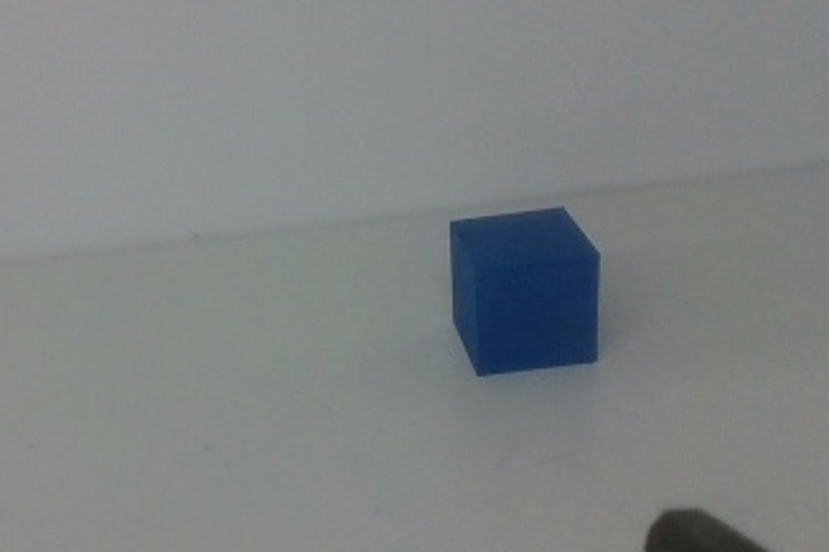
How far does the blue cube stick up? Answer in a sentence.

As it sits, the blue cube is 5.5 cm tall.

